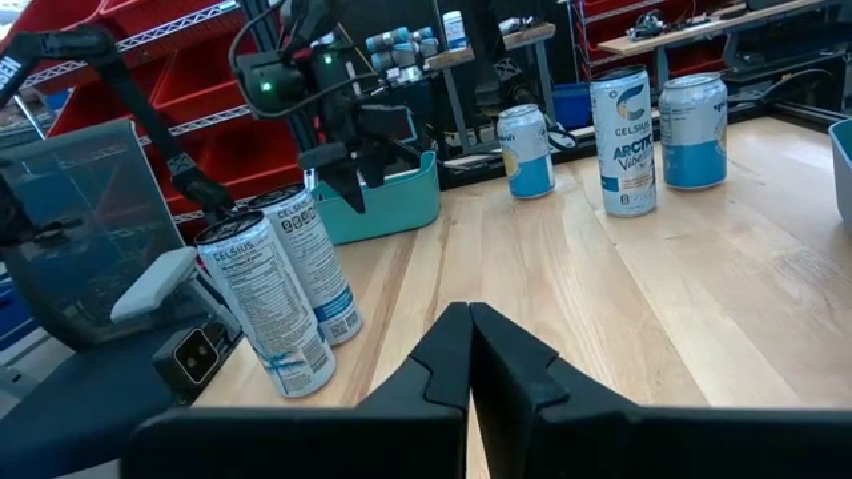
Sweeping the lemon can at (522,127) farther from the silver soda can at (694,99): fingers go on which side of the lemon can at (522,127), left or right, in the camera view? right
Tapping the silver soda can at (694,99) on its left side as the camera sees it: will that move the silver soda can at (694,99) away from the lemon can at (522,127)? yes
